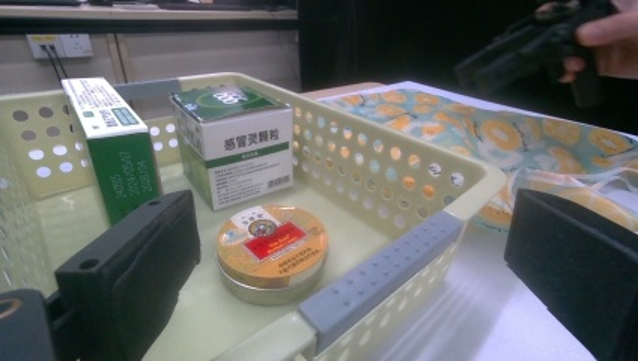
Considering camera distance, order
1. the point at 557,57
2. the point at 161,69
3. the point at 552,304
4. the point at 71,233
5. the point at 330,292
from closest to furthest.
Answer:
1. the point at 552,304
2. the point at 330,292
3. the point at 71,233
4. the point at 557,57
5. the point at 161,69

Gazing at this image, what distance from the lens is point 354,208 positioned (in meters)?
0.266

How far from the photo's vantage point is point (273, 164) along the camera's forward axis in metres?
0.278

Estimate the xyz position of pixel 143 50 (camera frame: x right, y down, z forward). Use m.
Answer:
(-0.730, -0.543, 1.348)

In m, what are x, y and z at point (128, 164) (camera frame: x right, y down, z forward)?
(-0.100, -0.008, 0.170)

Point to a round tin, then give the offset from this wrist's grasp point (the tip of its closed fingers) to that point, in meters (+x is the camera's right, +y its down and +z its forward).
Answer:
(273, 247), offset (-0.038, 0.033, 0.086)

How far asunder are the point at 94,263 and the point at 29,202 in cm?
25.1

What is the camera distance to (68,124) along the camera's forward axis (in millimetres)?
265

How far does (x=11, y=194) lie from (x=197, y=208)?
0.374 ft

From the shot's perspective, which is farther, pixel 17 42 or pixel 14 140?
pixel 17 42

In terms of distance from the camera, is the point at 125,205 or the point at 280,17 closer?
the point at 125,205

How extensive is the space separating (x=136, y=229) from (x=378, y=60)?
1.231m

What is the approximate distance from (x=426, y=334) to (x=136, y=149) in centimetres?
18.6

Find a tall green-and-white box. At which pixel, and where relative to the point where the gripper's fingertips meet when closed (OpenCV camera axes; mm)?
(113,143), offset (-112, -26, 49)

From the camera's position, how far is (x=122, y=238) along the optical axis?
0.215 feet

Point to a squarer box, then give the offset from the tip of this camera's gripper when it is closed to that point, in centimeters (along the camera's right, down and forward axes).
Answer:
(232, 143), offset (-7.5, -3.6, 13.4)

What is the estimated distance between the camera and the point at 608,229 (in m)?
0.065

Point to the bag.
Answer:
[482,136]

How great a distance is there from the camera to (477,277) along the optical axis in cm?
22.1

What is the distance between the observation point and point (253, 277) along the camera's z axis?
7.19 inches

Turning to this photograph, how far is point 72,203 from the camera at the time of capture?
264mm
